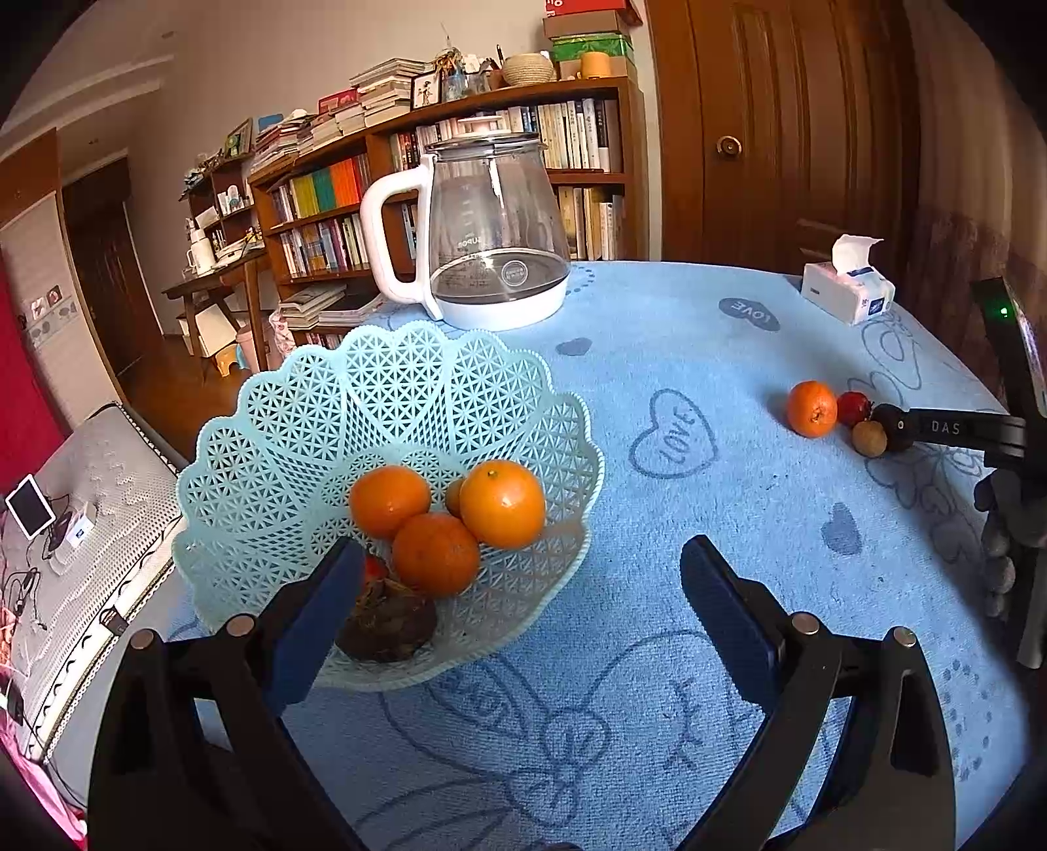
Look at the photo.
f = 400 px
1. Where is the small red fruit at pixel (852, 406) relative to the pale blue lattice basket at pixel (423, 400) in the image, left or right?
right
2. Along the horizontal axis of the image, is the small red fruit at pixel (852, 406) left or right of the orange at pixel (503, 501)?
right
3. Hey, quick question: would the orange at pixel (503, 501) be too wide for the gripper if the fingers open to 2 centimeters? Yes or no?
yes
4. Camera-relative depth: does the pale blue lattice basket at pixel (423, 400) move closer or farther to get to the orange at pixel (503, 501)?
closer
